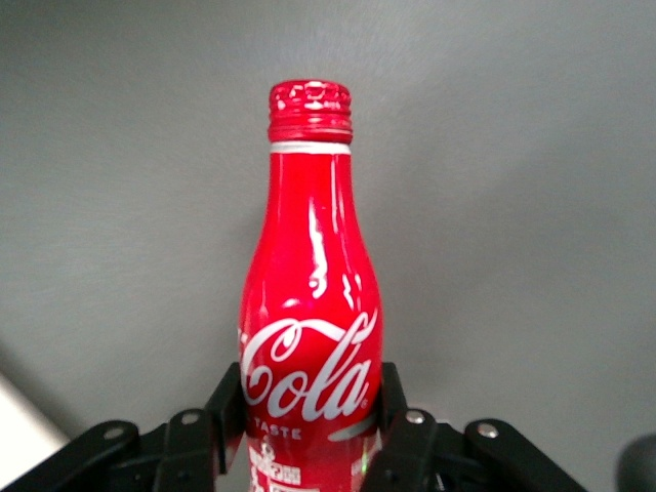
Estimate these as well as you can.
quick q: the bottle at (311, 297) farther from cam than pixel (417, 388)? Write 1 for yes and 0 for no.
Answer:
0
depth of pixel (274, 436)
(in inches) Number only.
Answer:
4.8
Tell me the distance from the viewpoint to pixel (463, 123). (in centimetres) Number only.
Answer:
24.7
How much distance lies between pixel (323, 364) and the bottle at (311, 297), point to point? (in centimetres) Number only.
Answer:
2.0
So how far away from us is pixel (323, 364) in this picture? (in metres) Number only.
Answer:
0.116
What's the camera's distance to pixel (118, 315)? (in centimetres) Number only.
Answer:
23.7
